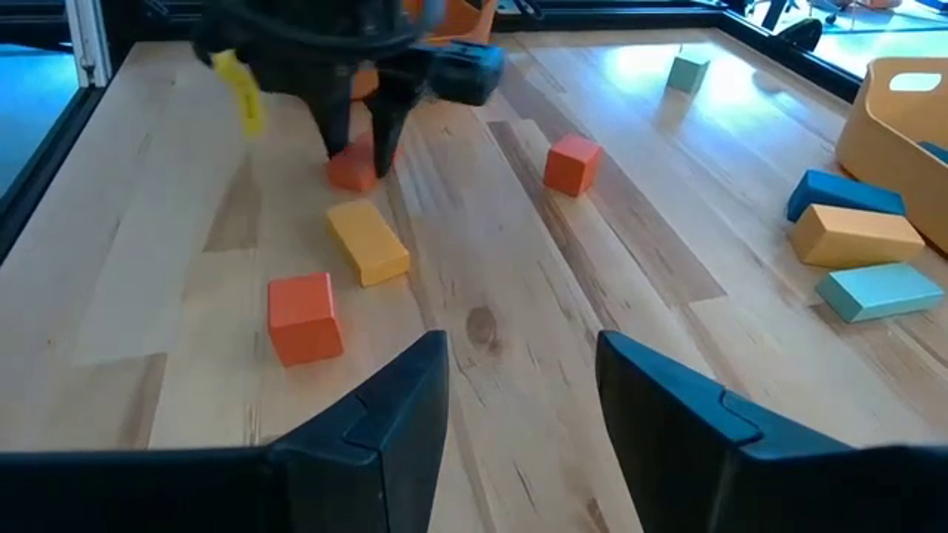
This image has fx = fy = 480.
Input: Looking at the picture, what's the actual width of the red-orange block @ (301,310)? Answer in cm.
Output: 2.8 centimeters
